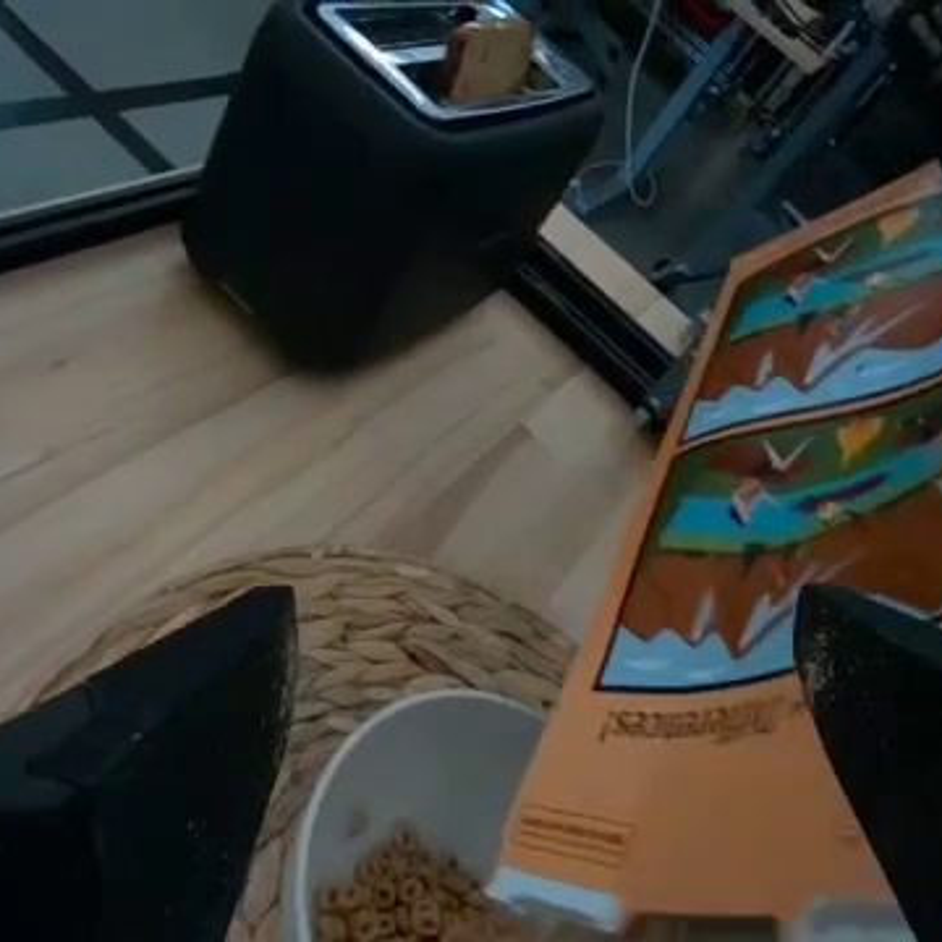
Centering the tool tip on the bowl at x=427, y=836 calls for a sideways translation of 0.04 meters to the left.
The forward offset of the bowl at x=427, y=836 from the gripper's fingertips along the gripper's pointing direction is 0.20 meters.
